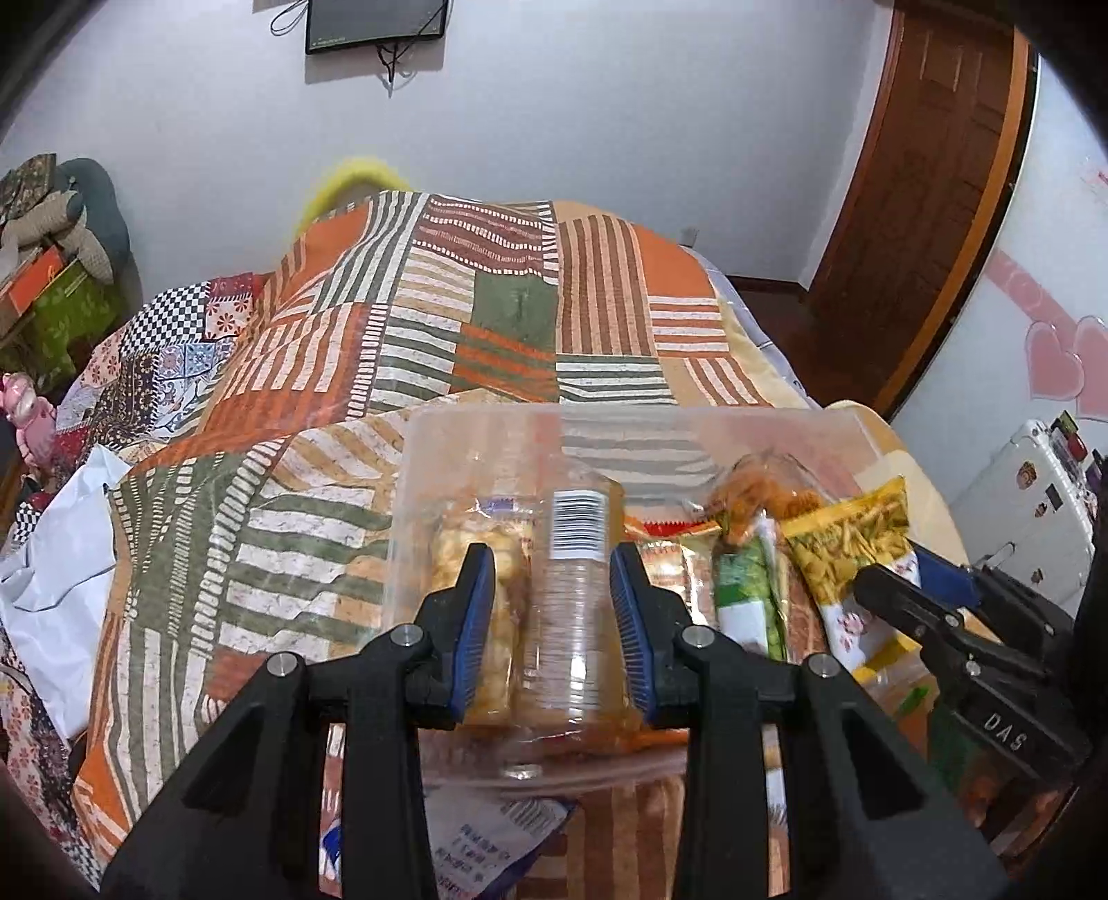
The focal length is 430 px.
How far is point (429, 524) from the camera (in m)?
0.158
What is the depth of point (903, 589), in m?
0.115
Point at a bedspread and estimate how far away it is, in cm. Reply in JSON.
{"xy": [251, 532], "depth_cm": 19.5}
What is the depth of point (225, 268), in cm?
102.9
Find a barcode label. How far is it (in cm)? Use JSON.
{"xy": [579, 523], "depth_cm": 17.1}
